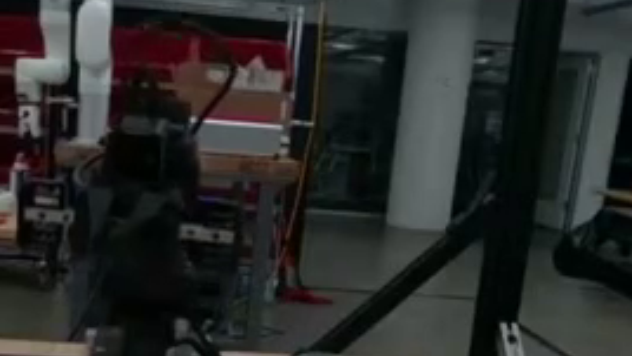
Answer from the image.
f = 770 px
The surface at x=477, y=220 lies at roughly 82.3 cm from the camera.
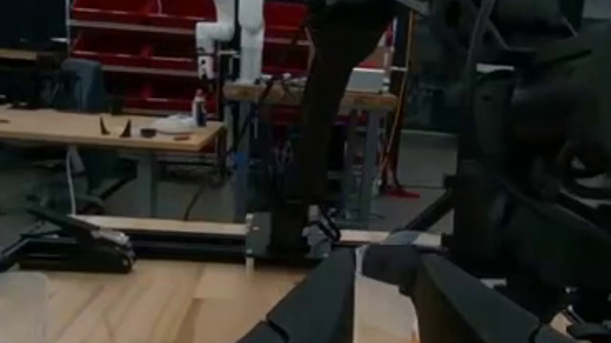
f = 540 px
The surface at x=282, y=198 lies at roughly 75.5 cm from the camera.
